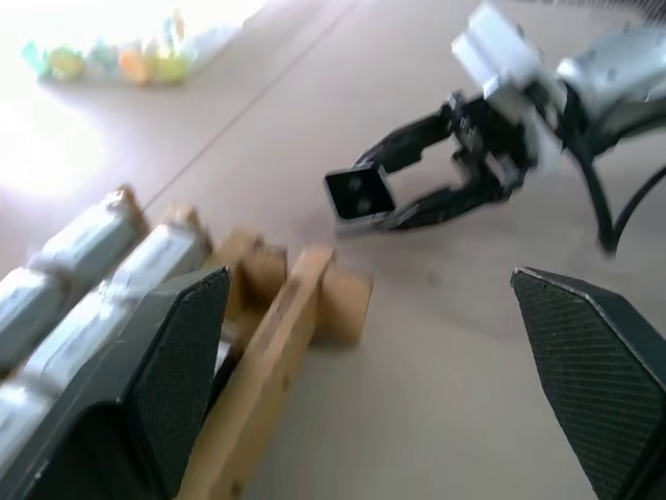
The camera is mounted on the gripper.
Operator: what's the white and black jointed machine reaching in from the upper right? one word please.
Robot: robot
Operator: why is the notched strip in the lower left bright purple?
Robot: it isn't purple, it's a tan cardboard-like brown.
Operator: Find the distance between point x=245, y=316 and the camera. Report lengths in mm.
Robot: It's about 227mm away.
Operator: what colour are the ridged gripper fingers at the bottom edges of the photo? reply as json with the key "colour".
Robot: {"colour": "black"}
